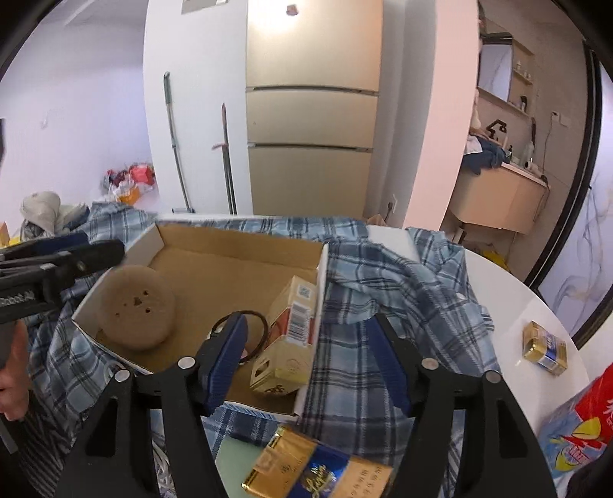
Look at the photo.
> Depth of the spot at pixel (329, 93) from the viewer? Answer in a sentence.
Looking through the camera, the spot at pixel (329, 93) is about 0.74 meters away.
> Let me know whether the spot at pixel (272, 290) is farther from the camera than 0.1 meters. Return a boolean.
true
> How far from the camera would you say the spot at pixel (200, 96) is? Answer in a sentence.
The camera depth at the spot at pixel (200, 96) is 1.14 meters.
> Which of the spot at pixel (152, 405) and the spot at pixel (159, 349) is the camera farther from? Answer in a sentence.
Between the spot at pixel (152, 405) and the spot at pixel (159, 349), the object deeper in the scene is the spot at pixel (159, 349).
> Has the spot at pixel (377, 438) got more than 0.06 meters of space between it and the camera? Return a boolean.
true
> The spot at pixel (212, 443) is how far from the camera? Answer in a sentence.
From the lens, the spot at pixel (212, 443) is about 0.13 meters away.
> what is distance between the spot at pixel (152, 405) and the spot at pixel (200, 96)
Answer in a sentence.
From the spot at pixel (152, 405) to the spot at pixel (200, 96) it is 1.64 meters.
